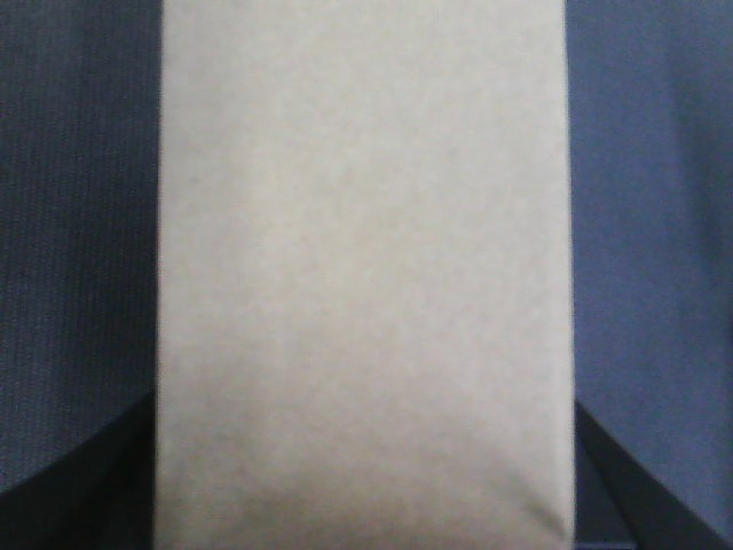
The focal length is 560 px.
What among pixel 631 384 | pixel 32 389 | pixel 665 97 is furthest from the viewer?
pixel 665 97

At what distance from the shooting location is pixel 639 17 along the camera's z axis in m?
0.327

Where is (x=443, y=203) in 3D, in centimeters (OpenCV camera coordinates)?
(1.2, -0.6, 7.6)

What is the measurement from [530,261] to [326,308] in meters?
0.028

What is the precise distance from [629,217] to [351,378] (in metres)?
0.273

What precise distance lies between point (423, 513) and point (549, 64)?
6.2 cm

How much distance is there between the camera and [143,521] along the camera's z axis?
0.086 metres

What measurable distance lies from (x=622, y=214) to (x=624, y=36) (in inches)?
4.11

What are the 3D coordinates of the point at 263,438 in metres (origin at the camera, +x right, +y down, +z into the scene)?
(-0.012, 0.024, 0.074)

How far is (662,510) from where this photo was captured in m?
0.070

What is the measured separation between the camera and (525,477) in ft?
0.241

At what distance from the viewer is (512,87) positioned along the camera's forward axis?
78mm

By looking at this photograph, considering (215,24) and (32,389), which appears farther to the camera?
(32,389)

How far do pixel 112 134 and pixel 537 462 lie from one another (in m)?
0.168

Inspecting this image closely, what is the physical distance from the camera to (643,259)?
302 millimetres

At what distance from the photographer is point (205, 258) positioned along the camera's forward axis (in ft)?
0.251

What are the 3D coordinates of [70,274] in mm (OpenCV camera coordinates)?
(-87, 7, 175)

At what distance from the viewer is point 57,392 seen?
0.555 ft

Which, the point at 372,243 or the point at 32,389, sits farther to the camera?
the point at 32,389

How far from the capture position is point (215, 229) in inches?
3.01

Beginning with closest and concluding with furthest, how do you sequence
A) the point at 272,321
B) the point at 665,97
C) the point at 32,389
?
the point at 272,321, the point at 32,389, the point at 665,97

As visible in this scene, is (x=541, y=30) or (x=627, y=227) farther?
(x=627, y=227)
